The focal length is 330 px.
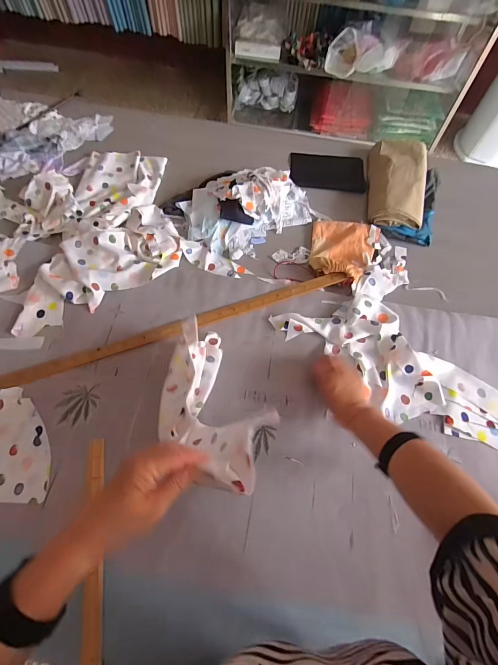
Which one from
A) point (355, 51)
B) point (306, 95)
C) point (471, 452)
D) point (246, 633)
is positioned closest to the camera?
point (246, 633)

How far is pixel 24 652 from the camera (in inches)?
11.85

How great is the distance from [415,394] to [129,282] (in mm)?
641

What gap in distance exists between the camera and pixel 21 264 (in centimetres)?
74.5

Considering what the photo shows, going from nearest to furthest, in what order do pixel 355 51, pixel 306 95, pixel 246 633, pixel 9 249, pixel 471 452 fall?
pixel 246 633
pixel 471 452
pixel 9 249
pixel 355 51
pixel 306 95

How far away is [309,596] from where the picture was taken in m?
0.52

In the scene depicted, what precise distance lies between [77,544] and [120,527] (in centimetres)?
3.7

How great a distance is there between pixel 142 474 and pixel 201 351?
345mm

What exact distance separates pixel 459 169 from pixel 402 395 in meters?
0.93

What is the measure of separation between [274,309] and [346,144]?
655mm

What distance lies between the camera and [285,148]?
1.07 metres

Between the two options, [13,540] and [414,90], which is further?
[414,90]

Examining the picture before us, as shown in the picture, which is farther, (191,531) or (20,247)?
(20,247)

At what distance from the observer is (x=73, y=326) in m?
0.69

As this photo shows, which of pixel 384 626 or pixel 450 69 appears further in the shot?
pixel 450 69

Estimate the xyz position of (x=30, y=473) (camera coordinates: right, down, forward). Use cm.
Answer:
(-37.5, 24.2, 57.1)

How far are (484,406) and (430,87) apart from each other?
2.23 meters

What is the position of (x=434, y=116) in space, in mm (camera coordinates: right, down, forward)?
(1176, -1370, 2112)

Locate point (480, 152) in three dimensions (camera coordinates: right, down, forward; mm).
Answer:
(1556, -1210, 2238)

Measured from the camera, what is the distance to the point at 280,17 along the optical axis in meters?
2.10

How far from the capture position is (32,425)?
60.3 centimetres

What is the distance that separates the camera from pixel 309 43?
77.02 inches

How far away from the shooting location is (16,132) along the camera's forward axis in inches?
36.55
